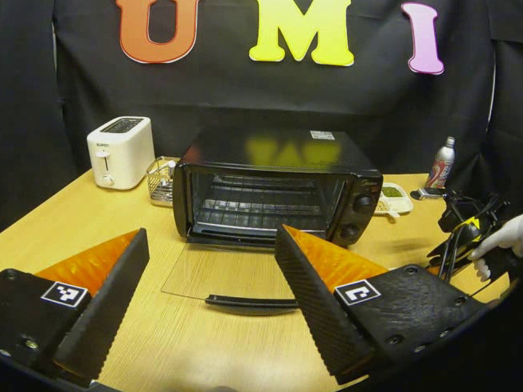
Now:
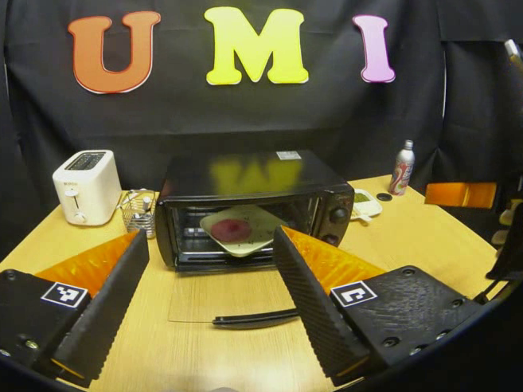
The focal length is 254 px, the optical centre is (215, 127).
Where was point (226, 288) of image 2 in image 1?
[234, 267]
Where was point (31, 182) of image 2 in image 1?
[69, 144]
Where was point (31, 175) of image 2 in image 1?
[70, 138]
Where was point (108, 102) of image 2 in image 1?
[152, 72]
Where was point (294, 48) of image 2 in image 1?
[339, 29]
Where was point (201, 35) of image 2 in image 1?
[246, 12]
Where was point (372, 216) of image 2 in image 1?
[401, 213]
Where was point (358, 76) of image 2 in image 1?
[405, 64]
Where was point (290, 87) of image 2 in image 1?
[334, 69]
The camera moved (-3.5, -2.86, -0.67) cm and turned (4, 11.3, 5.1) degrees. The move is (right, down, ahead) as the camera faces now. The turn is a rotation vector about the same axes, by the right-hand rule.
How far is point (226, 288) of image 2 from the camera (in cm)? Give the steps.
Same point in image 1: (234, 267)
Lens distortion: too large to triangulate
Estimated depth ≈ 35.0 cm
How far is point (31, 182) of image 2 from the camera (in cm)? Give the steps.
Same point in image 1: (69, 144)
Lens distortion: too large to triangulate
Estimated depth ≈ 70.2 cm
